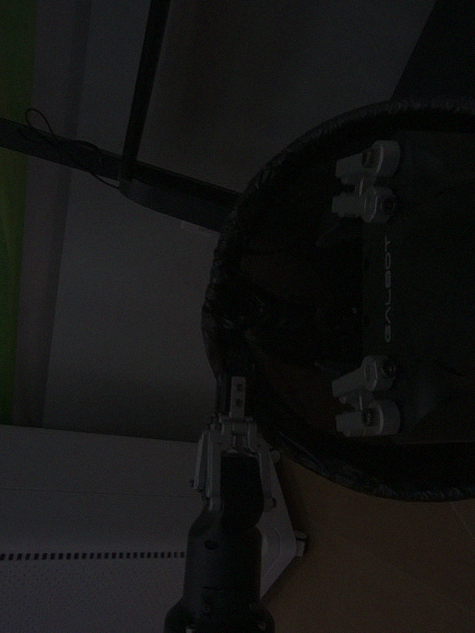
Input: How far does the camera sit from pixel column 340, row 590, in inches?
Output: 32.0 inches
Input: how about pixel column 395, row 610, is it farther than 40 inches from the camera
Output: no
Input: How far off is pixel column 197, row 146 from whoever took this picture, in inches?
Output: 33.4 inches
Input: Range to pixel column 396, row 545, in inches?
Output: 27.8 inches
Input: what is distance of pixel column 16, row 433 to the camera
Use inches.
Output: 34.6 inches
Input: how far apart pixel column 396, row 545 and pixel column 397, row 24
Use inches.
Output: 40.1 inches
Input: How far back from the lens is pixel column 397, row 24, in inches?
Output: 30.7 inches
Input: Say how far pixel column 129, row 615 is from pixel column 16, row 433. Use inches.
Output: 20.1 inches
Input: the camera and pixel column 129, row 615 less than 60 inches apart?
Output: yes
